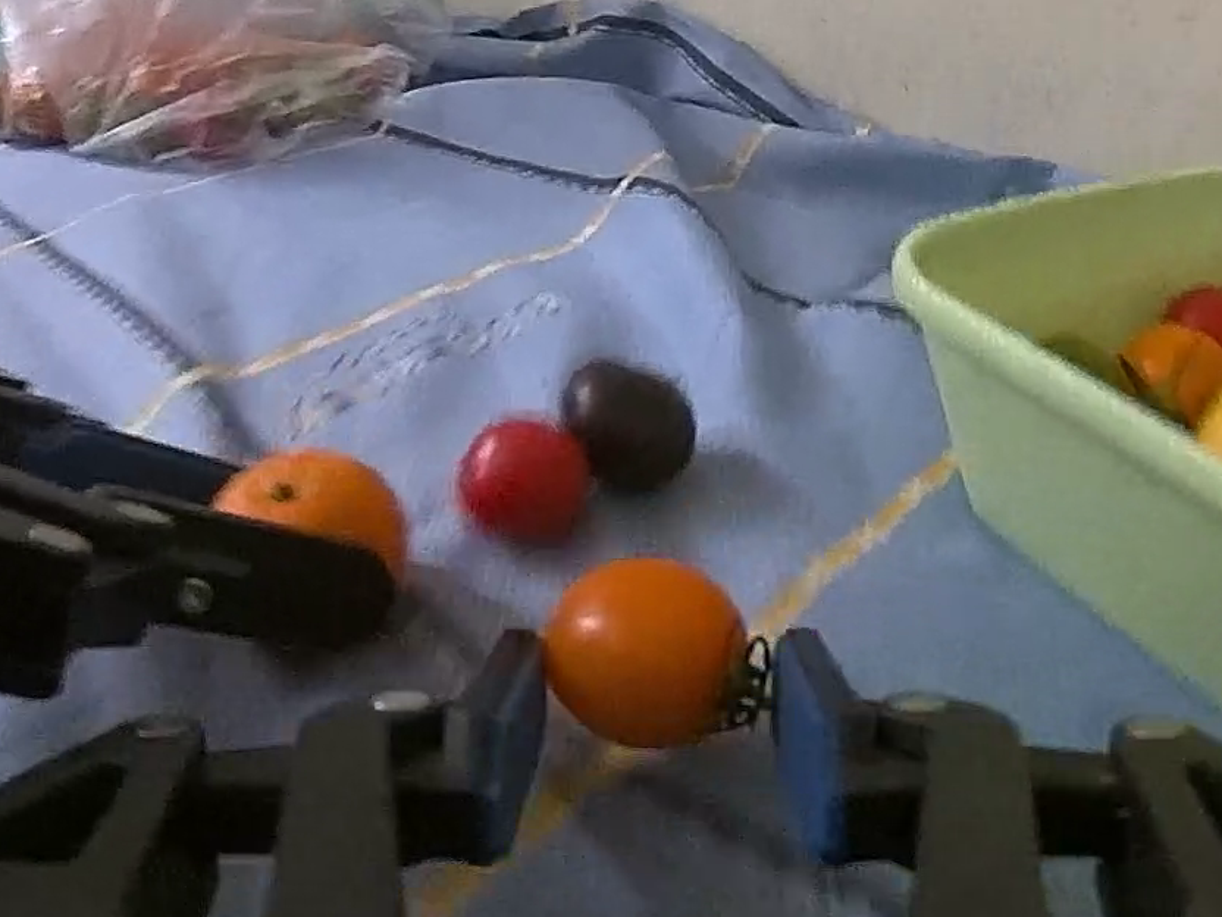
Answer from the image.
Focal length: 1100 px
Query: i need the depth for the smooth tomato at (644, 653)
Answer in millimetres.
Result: Estimated at 134 mm.
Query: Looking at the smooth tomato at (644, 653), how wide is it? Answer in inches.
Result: It's about 1 in across.
